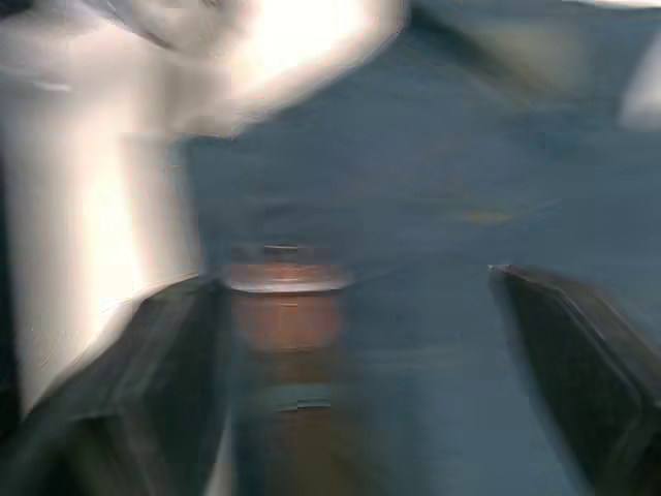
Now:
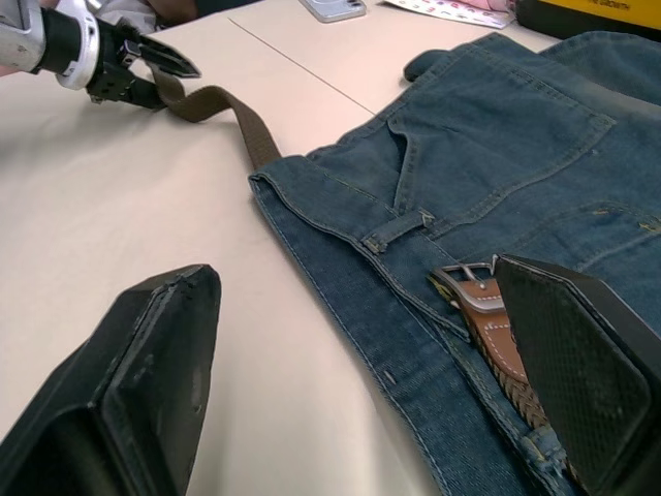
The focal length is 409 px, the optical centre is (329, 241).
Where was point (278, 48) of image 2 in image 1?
out of view
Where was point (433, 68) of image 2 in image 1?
out of view
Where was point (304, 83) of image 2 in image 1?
out of view
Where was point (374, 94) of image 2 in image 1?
out of view
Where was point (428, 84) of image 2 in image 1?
out of view
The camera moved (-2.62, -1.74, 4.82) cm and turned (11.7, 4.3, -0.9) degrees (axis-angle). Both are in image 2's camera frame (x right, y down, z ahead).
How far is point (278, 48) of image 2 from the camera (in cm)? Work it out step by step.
In image 1: out of view, so can't triangulate
Estimated depth ~ 53.0 cm
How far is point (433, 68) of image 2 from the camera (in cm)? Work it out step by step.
In image 1: out of view, so can't triangulate
Estimated depth ~ 40.4 cm
